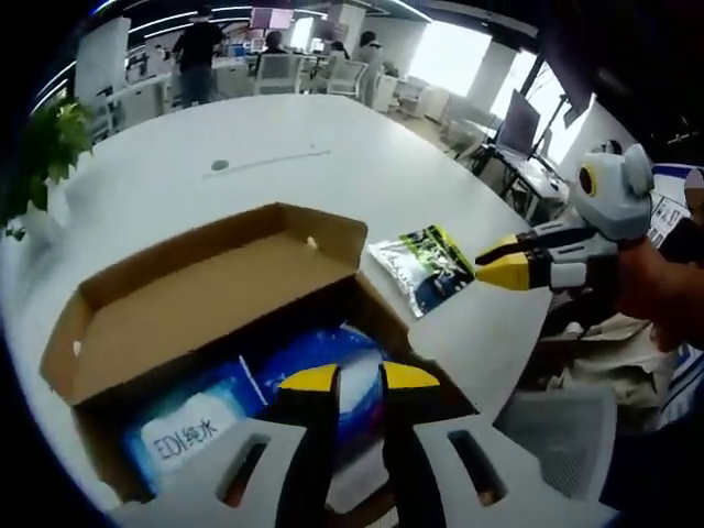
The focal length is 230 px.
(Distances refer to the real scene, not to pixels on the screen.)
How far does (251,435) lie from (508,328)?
37.9cm

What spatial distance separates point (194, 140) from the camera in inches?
16.22

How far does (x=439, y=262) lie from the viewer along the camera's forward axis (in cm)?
34.9

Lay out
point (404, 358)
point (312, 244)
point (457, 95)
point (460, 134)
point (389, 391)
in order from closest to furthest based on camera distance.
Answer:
point (389, 391), point (404, 358), point (312, 244), point (460, 134), point (457, 95)

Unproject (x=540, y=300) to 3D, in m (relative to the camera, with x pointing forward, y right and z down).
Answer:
(0.374, 0.376, 0.080)

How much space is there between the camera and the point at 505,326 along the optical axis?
0.308m

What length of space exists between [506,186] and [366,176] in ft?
5.646

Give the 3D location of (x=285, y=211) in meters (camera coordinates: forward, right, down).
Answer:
(0.268, -0.091, -0.062)

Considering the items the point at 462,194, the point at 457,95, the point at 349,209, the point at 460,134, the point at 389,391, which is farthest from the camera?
the point at 457,95

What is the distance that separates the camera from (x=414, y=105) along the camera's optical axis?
3.716 m

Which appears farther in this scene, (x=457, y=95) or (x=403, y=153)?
(x=457, y=95)

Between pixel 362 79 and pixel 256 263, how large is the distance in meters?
3.631

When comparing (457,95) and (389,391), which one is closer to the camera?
(389,391)

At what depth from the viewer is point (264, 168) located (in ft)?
1.280

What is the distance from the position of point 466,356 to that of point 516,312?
15.7cm

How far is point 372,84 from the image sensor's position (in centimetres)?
277.1

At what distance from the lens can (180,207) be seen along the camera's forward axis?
0.282 meters

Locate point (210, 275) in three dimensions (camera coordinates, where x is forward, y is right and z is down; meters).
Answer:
(0.199, -0.151, 0.013)

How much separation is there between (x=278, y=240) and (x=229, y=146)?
346 millimetres

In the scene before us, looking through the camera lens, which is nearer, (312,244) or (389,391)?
(389,391)

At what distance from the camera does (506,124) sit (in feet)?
1.931

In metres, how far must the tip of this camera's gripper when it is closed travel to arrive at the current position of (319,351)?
0.066

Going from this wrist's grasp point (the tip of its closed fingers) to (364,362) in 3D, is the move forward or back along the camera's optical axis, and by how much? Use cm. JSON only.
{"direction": "forward", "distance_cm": 5.2}

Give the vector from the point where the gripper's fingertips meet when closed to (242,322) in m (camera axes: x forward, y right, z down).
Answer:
(0.012, -0.075, -0.011)

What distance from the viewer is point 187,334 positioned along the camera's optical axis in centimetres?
12.2

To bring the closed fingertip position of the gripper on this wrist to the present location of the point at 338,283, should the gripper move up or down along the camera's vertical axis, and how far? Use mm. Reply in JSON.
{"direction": "up", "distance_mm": 34}

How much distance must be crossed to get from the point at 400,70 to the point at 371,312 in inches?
202.00
